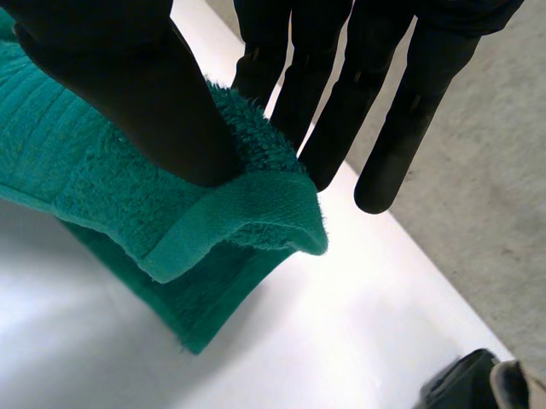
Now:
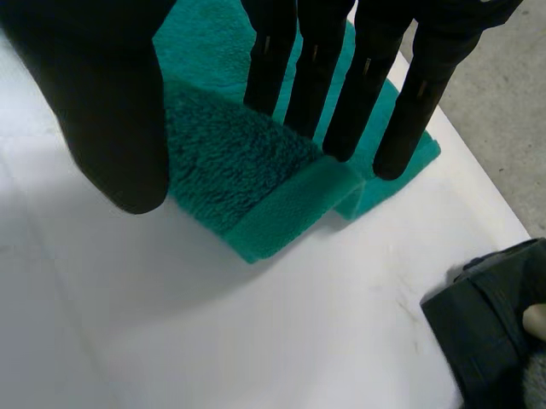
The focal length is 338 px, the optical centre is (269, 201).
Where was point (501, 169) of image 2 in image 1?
[455, 273]
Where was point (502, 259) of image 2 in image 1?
[456, 380]
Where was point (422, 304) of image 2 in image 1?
out of view
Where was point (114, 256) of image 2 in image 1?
out of view
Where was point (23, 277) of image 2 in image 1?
out of view
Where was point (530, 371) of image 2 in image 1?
out of view
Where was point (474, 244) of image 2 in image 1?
[440, 355]
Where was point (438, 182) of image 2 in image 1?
[406, 305]
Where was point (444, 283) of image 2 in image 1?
[419, 401]
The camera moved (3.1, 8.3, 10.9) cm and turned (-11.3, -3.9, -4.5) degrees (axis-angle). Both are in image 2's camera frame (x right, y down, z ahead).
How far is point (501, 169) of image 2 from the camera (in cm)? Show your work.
In image 1: (455, 273)
Lens distortion: small
Without the rotation = (455, 273) rotated by (11.3, 3.9, 4.5) degrees = (477, 222)
Shift in y = 222 - 169 = 53 px
Pixels from centre = 222 - 201 = 21 px
Depth = (focal length * move down - pixels from centre * move ahead) / shift = (338 * 8.3 - 21 * 10.9) / 53 = (2805.4 - 228.9) / 53 = 2576.5 / 53 = 48.6 cm
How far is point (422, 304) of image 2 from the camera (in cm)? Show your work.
In image 1: out of view, so can't triangulate
Depth ≈ 20.9 cm
